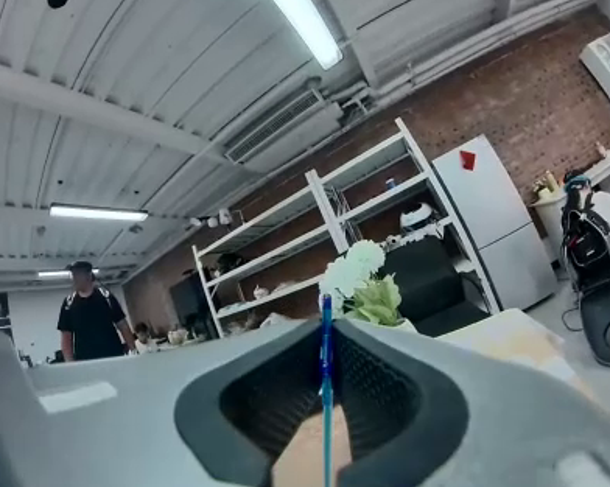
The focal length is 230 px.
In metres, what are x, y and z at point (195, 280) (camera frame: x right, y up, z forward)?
(-1.648, -0.586, 3.466)

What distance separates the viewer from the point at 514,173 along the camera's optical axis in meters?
1.813

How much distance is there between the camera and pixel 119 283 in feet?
17.074

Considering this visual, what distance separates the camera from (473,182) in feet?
5.108

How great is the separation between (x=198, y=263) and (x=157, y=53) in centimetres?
242.0

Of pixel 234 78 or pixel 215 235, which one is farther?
pixel 215 235

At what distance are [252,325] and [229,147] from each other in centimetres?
215.0

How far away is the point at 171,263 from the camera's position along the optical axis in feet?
14.433

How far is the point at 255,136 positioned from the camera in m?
2.387

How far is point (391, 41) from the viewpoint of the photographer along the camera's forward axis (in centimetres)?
177.7

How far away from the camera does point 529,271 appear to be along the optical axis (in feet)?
4.583

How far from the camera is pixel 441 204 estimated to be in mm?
1947

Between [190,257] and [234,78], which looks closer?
[234,78]

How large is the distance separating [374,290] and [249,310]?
2888 millimetres

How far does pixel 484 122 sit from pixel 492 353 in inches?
106.08

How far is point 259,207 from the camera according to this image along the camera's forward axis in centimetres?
334.6

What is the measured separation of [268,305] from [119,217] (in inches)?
85.70

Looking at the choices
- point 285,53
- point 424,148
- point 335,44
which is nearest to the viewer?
point 335,44

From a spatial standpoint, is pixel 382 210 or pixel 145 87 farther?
pixel 382 210

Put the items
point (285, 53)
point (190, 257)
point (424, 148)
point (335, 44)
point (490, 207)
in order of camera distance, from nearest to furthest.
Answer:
point (335, 44) < point (490, 207) < point (285, 53) < point (424, 148) < point (190, 257)

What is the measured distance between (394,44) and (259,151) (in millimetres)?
1942

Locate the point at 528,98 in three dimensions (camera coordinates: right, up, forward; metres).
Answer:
(2.453, 1.518, 1.603)

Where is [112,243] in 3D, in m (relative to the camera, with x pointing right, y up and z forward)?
(-3.506, -0.110, 3.762)
